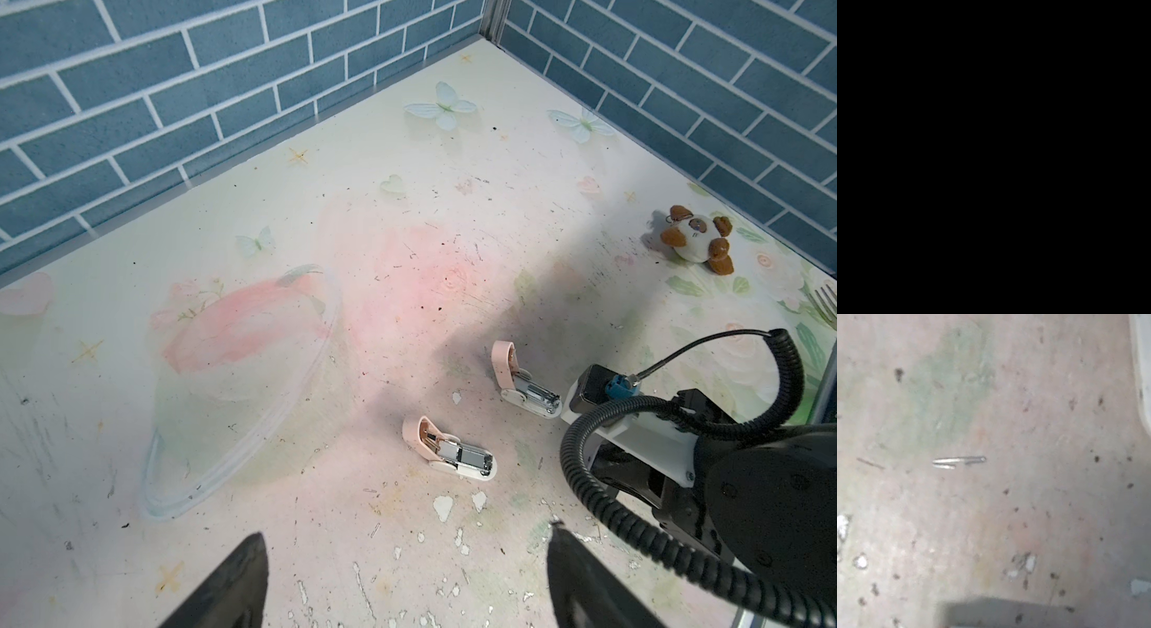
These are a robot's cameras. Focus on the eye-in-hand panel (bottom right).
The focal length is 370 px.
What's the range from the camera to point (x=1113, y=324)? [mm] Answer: 82 millimeters.
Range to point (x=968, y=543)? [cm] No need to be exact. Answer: 10 centimeters.
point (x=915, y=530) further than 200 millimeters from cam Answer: No.
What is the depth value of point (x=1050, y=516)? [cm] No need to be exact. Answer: 9 centimeters.
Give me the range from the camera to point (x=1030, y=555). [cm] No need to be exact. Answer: 10 centimeters.
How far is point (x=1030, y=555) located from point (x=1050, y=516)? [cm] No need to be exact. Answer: 1 centimeter.
